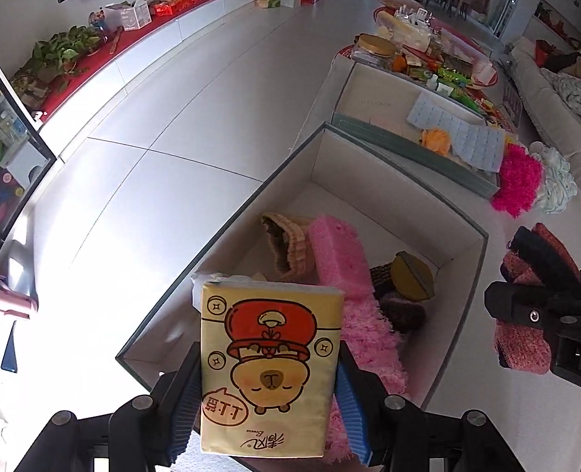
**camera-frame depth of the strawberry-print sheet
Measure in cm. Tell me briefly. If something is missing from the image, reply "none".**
none

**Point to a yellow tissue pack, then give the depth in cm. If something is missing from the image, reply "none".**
x=267, y=365, 9.3 cm

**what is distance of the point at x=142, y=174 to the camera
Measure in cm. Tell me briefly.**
Approximately 101.0 cm.

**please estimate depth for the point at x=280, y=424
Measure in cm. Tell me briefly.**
Approximately 9.1 cm.

